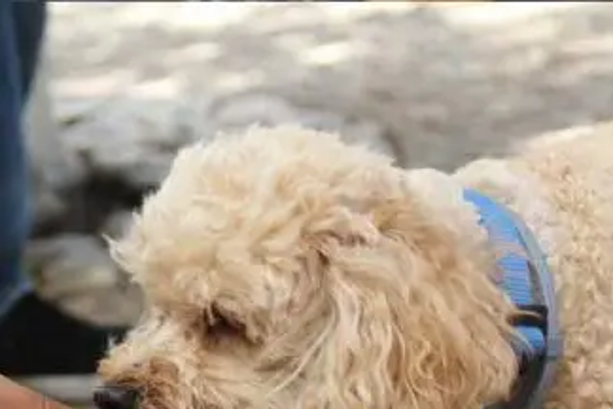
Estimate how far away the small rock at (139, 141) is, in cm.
410.2
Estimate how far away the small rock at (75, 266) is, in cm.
375.8
